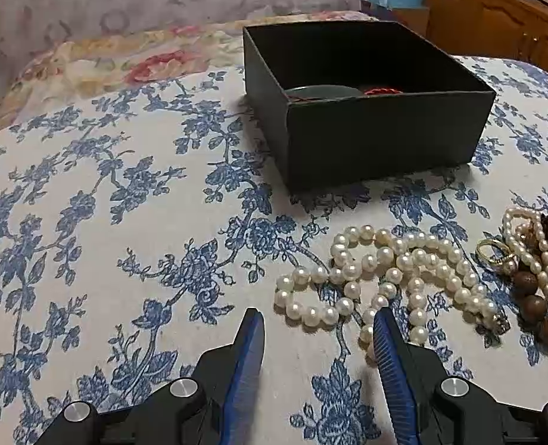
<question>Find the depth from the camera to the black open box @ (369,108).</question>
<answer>16.7cm</answer>
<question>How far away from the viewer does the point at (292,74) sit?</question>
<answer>26.9cm</answer>
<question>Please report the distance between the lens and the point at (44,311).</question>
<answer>15.3cm</answer>
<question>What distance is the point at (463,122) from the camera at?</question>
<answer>18.8cm</answer>
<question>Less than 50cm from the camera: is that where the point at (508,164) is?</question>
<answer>yes</answer>
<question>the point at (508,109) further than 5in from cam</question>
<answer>yes</answer>
